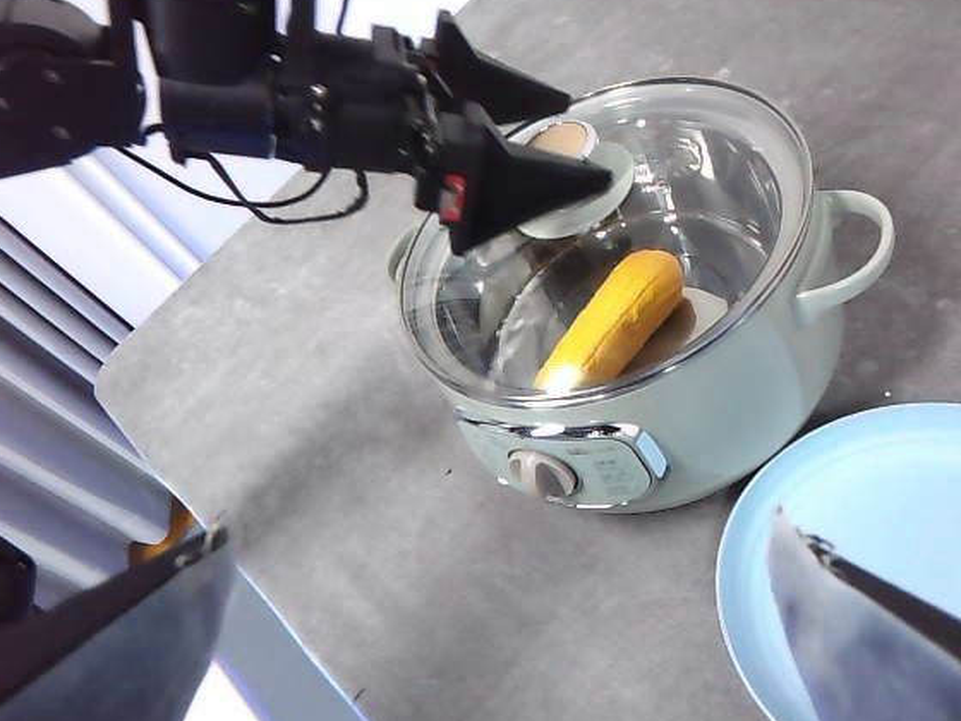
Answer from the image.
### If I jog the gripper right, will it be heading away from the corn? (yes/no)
no

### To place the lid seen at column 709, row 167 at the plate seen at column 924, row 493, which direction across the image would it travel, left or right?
right

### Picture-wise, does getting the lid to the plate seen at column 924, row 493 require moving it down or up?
down

